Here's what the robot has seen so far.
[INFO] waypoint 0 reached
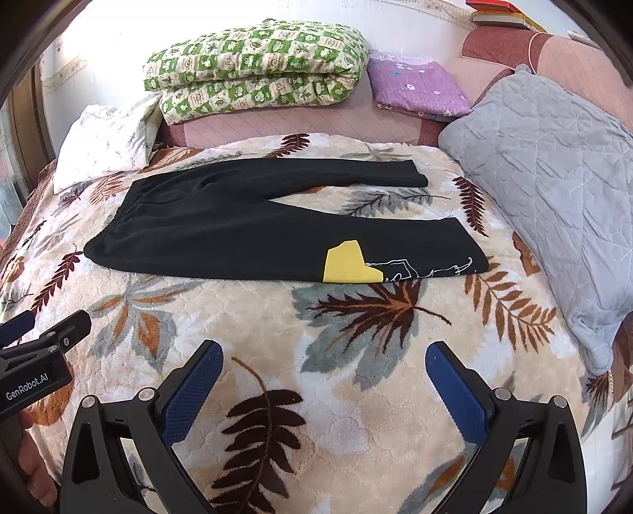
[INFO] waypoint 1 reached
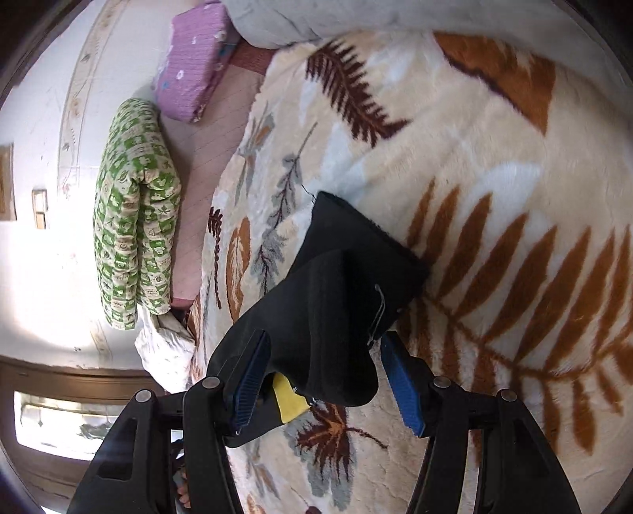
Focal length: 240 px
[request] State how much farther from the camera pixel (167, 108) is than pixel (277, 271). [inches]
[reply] 3 inches
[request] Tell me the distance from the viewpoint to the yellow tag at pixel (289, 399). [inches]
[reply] 8 inches
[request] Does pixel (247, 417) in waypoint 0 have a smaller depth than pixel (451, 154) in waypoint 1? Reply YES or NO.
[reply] NO
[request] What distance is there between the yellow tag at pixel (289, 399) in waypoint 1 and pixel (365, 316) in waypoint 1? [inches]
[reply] 5 inches
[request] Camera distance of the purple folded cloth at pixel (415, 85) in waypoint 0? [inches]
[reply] 18 inches
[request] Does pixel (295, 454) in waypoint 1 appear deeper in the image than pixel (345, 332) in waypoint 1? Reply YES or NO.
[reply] YES
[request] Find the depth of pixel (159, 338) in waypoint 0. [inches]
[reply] 7 inches
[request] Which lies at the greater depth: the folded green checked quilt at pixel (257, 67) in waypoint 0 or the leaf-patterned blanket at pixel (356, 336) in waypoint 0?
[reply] The folded green checked quilt
